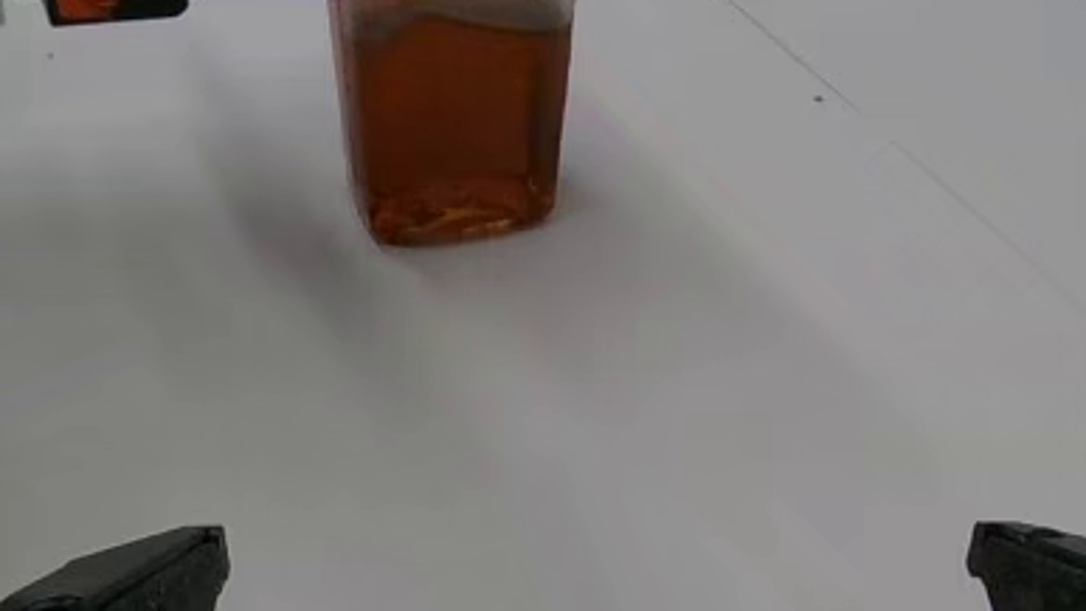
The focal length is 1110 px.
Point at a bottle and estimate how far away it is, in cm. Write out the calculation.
Pixel: (451, 63)
Endpoints: (333, 14), (572, 14)
Apparent span = 572 - 333 = 239 px
Actual span: about 5.6 cm
Depth = focal length * actual span / apparent span = 1110 * 5.6 / 239 = 26.0 cm
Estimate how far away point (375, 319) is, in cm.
28.0
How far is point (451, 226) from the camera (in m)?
0.29
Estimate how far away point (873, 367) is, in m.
0.27
